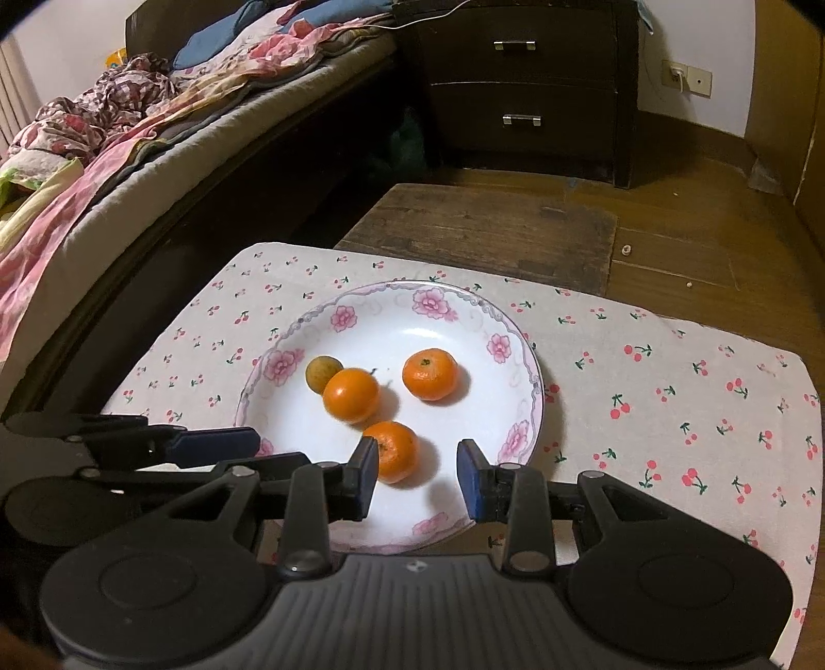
Which is it for the cherry-print cloth located at (709,419) to reach the dark dresser: farther from the camera, or closer to it?
1) farther
2) closer
1)

hey, quick one: if someone slid the small orange located at (431,370) over to the dark dresser, would it be getting closer to the camera or farther from it?
1) farther
2) closer
1)

in this photo, which way does the cherry-print cloth located at (709,419) have to slide to end up at the small orange located at (431,370): right or left?
1) left
2) right
1)

For the dark dresser to reach the cherry-print cloth located at (709,419), which vertical direction in the image does it need to move?
1) down
2) up
1)

For grasp planning: is the width of the small orange located at (431,370) less than 0.01 meters?
1) No
2) Yes
1)

